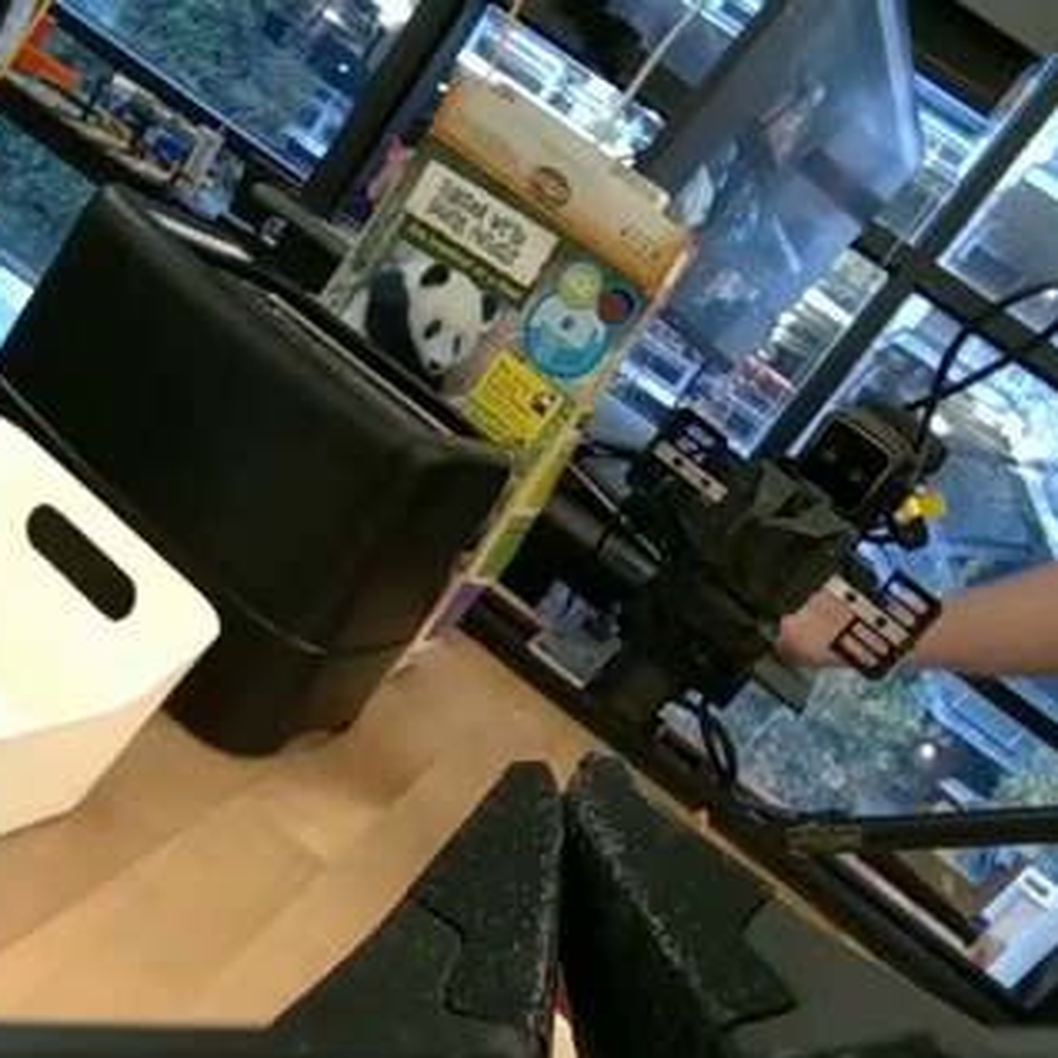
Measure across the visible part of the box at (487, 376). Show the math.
True size ≈ 16.7 cm
Endpoints: (331, 280), (581, 434)
Size in the image = √((581 − 331)² + (434 − 280)²) = 294 px
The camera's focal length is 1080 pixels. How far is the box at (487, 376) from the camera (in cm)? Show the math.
Depth = focal length × true size / size in the image = 1080 × 16.7 / 294 = 61.3 cm
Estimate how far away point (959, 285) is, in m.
3.175
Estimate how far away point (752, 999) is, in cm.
6.1
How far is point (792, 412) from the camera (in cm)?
340.1
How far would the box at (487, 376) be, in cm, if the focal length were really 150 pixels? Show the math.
Depth = focal length × true size / size in the image = 150 × 16.7 / 294 = 8.5 cm
